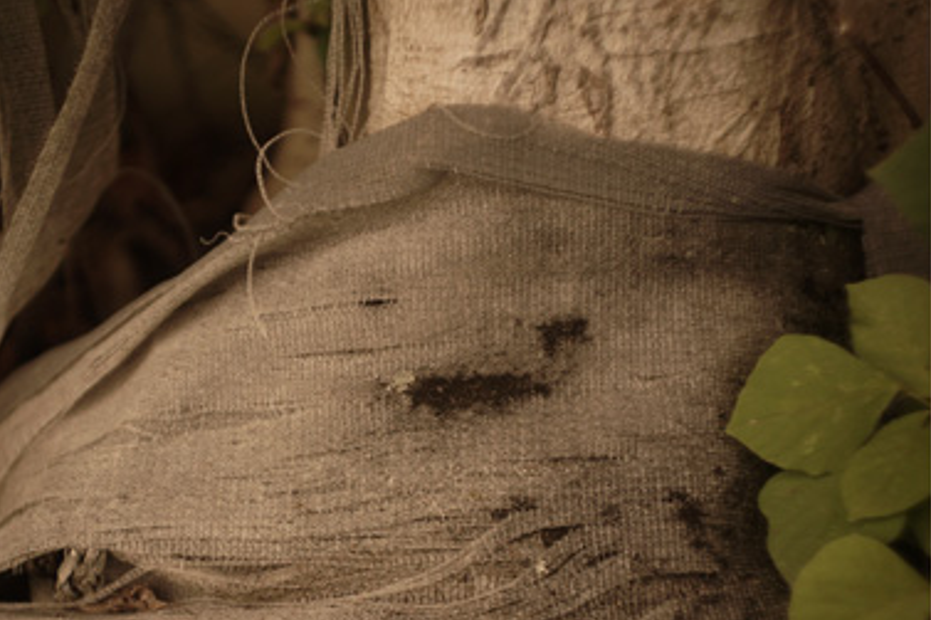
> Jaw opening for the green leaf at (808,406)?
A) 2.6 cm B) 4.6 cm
B
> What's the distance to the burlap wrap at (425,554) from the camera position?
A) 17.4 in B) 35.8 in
A
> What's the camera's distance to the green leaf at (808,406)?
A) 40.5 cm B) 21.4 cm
A
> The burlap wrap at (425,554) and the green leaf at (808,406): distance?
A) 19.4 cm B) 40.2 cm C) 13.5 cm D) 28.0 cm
C
